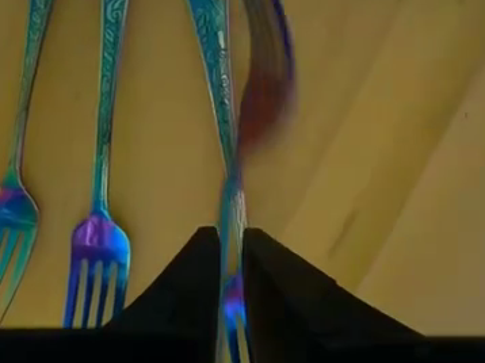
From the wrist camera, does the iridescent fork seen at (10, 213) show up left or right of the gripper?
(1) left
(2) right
1
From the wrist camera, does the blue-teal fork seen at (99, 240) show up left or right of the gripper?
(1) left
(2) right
1
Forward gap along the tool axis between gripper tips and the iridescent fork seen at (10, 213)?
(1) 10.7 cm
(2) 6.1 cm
2
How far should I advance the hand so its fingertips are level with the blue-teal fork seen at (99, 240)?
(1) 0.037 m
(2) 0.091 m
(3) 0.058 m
3
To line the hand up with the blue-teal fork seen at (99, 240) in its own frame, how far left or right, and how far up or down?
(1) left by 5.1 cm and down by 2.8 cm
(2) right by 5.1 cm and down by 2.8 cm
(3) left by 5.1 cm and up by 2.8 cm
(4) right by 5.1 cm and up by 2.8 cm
1
